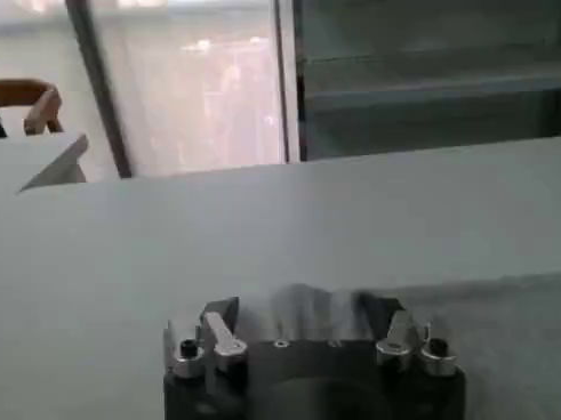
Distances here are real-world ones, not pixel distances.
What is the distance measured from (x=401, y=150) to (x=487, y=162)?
1007mm

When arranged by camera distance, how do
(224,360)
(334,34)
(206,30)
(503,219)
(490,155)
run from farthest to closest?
(206,30)
(334,34)
(490,155)
(503,219)
(224,360)

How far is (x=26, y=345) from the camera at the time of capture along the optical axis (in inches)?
8.47

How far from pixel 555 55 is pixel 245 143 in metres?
1.07

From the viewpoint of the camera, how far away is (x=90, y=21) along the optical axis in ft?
4.41

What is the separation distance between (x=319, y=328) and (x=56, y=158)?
0.45 metres

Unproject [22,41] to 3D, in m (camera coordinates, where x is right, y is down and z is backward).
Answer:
(-0.954, -0.622, -1.383)

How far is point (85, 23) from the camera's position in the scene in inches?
52.66

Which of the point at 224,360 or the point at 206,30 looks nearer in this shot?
the point at 224,360

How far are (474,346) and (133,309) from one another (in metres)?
0.20

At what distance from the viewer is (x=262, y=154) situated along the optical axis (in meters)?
1.58

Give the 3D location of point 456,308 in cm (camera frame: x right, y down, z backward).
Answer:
(10.2, 5.7, -21.7)

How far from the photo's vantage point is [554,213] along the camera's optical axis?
0.964 ft

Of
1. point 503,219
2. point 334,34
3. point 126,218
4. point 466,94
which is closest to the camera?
point 503,219

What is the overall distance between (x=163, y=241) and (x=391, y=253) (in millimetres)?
174

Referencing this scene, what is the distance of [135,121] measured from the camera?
4.997 feet

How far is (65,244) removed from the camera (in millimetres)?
306

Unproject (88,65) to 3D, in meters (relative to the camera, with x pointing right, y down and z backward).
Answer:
(-0.718, -0.540, -1.402)

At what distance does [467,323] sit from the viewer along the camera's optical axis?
0.21 metres

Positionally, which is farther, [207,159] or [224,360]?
[207,159]

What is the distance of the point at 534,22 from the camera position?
1204 millimetres

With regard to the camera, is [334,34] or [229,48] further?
[229,48]

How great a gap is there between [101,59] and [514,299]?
5.113ft
